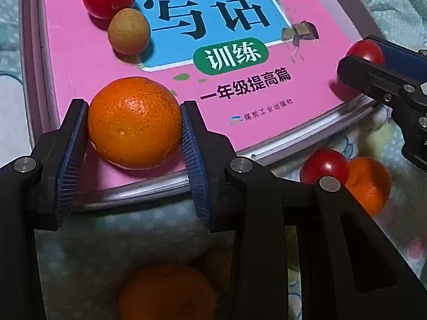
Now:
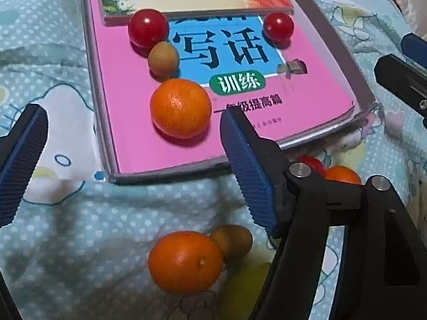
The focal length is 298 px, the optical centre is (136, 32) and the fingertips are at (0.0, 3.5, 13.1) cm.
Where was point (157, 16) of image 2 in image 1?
out of view
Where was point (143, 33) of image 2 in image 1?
[101, 0]
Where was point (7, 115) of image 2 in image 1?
out of view
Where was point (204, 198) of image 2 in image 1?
[188, 226]
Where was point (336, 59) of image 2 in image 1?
[351, 19]
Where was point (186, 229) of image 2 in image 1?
[169, 258]
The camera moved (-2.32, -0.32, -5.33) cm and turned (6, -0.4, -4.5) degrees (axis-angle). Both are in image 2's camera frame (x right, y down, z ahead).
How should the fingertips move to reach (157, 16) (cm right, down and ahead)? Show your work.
Same point in image 1: out of view, so can't triangulate
Depth ~ 22.3 cm
Right of the camera = (x - centre x) * depth / focal length = (157 - 136) * 22.3 / 298 = 1.6 cm
Down from the camera = (y - centre y) * depth / focal length = (16 - 32) * 22.3 / 298 = -1.2 cm
Offset = (right, down, depth) - fingertips = (1.6, -1.2, 22.3) - (0.0, 3.5, 13.1) = (1.6, -4.7, 9.2) cm
If I closed now, would that point be between the fingertips? no
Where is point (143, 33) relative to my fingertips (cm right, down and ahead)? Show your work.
Same point in image 1: (101, 0)
Lens distortion: small
With the camera's turn undone = (101, 0) rotated by (-6, 0.4, 4.5) degrees = (105, 29)
Shift in x = 105 - 143 = -38 px
Pixels from centre = 105 - 136 = -31 px
Depth = (focal length * move right - pixels from centre * move ahead) / shift = (298 * (-2.32) - (-31) * (-5.33)) / (-38) = (-691.36 - 165.23) / (-38) = -856.59 / (-38) = 22.5 cm
Right of the camera = (x - centre x) * depth / focal length = (143 - 136) * 22.5 / 298 = 0.5 cm
Down from the camera = (y - centre y) * depth / focal length = (33 - 32) * 22.5 / 298 = 0.1 cm
Offset = (right, down, depth) - fingertips = (0.5, 0.1, 22.5) - (0.0, 3.5, 13.1) = (0.5, -3.4, 9.4) cm
If I closed now, would that point be between the fingertips? no
